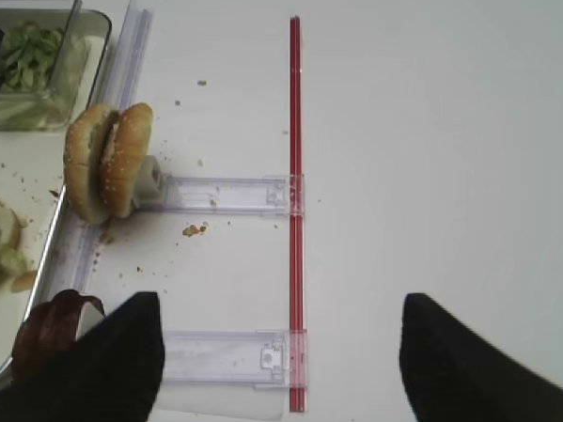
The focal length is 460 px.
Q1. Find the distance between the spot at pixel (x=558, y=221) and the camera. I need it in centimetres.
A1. around 38.4 centimetres

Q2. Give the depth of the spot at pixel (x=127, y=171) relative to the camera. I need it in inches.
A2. around 12.3 inches

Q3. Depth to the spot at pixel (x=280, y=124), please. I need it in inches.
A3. around 16.9 inches

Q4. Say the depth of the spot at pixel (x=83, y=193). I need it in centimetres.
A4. around 31.1 centimetres

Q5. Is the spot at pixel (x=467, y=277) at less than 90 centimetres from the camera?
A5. yep

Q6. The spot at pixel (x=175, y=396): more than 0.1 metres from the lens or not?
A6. yep

